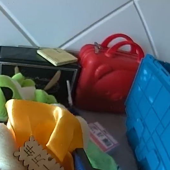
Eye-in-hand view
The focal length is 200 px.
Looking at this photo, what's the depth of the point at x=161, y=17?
79.5 cm

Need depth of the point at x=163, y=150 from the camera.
43.0 cm

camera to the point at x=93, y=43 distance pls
77.7 cm

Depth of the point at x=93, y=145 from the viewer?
51.5 cm

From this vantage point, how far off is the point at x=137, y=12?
75.2 cm

